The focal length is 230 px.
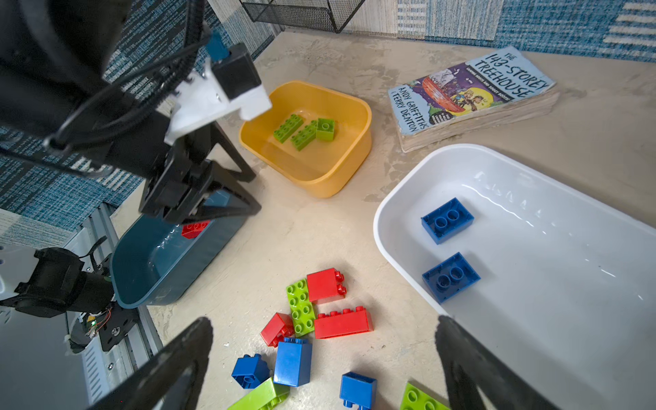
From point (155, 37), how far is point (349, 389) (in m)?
0.81

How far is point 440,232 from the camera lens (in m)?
0.29

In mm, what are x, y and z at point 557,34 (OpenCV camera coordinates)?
(373, -251, 366)

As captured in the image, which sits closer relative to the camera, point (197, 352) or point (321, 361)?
point (197, 352)

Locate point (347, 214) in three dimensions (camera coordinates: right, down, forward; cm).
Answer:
(3.7, 1.7, 36.7)

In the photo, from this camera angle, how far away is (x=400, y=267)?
0.24m

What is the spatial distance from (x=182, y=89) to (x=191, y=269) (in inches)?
11.56

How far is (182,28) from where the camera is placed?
620mm

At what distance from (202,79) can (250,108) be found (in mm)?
41

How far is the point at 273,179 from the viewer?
45.8 cm

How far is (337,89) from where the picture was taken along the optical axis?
51.3cm

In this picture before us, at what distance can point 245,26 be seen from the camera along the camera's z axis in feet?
2.38

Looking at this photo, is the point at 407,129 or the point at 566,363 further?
the point at 407,129

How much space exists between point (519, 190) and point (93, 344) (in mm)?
709

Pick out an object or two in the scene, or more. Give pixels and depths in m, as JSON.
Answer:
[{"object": "white bin", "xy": [390, 199], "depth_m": 0.278}, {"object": "yellow bin", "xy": [367, 117], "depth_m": 0.367}]

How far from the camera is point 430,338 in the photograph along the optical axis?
260 mm

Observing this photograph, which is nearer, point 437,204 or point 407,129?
point 437,204

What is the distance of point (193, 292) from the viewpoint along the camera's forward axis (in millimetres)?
399
